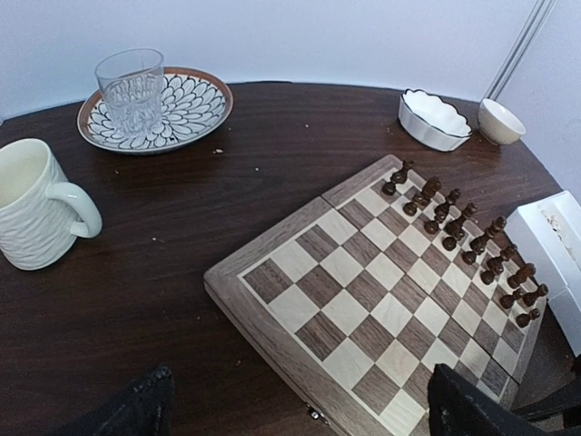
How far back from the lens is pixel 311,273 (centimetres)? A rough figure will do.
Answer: Maybe 26cm.
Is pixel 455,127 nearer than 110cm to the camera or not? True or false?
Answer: true
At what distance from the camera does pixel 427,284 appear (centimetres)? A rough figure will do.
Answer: Looks like 27cm.
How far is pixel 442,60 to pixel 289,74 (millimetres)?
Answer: Around 377mm.
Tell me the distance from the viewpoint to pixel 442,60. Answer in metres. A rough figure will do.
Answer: Approximately 0.59m.
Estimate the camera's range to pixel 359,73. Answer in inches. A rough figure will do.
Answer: 22in.
